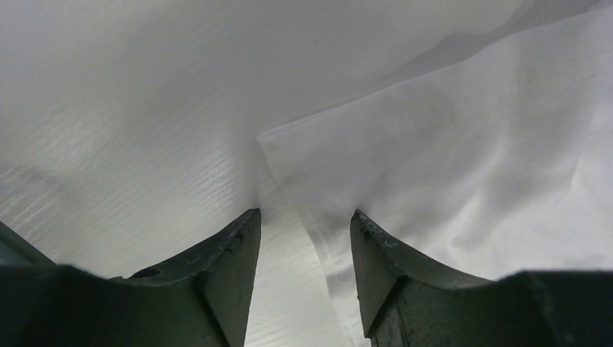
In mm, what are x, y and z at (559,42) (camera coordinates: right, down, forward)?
(97, -52, 119)

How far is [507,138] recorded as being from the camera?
5.33 inches

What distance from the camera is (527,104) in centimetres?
12.9

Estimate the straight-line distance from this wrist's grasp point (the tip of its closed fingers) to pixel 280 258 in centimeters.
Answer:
3.0

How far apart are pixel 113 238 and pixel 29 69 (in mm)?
83

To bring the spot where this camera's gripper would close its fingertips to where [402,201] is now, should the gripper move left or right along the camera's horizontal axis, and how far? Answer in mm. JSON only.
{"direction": "right", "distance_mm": 47}

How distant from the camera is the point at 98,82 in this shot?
4.88 inches

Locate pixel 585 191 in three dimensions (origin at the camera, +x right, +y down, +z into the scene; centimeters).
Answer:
(13.3, 0.7, 14.7)

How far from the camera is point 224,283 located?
0.09m

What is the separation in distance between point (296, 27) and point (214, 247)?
84 millimetres

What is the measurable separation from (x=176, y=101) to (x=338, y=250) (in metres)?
0.10

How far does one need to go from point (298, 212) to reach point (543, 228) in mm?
125

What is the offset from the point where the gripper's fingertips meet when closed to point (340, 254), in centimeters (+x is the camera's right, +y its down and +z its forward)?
(1.9, 2.2, 1.2)

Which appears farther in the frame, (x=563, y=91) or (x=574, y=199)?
(x=574, y=199)

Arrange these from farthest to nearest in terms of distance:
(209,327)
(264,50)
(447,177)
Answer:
(447,177) → (264,50) → (209,327)

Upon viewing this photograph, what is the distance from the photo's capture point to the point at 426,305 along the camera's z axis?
0.172 ft

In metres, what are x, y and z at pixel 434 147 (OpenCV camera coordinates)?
(0.056, -0.013, 0.137)

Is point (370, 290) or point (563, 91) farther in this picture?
point (563, 91)

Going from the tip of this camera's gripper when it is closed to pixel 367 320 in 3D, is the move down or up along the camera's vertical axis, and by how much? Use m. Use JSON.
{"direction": "down", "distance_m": 0.030}

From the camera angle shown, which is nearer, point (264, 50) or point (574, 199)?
point (264, 50)

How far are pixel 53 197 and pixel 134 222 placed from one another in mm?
39

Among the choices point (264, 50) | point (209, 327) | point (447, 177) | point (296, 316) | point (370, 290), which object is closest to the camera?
point (209, 327)

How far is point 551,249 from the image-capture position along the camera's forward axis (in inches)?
6.35

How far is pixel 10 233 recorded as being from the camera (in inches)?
6.06

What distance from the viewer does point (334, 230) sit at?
155mm

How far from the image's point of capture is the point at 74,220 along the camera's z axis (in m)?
0.15

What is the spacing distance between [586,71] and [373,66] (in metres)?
0.09
